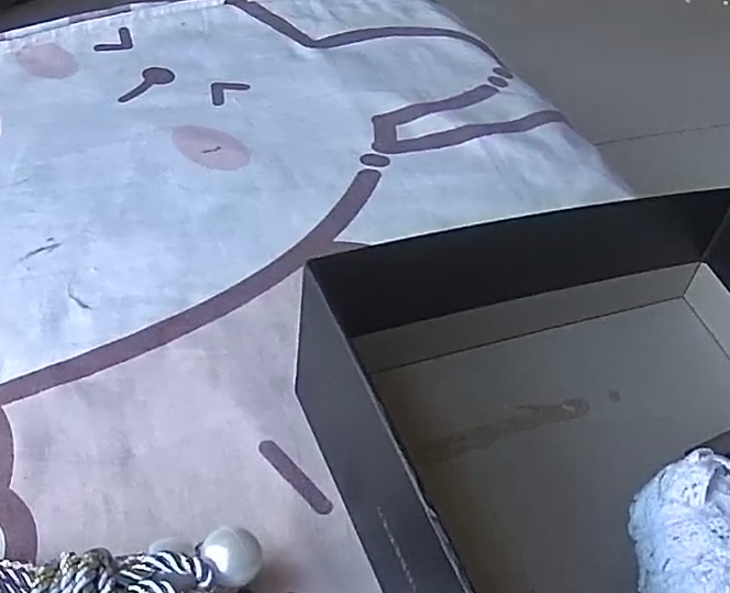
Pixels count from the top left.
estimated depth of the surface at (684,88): 86.9cm
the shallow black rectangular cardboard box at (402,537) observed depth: 22.3cm
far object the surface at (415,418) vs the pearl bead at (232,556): the surface at (415,418)
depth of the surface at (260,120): 43.0cm
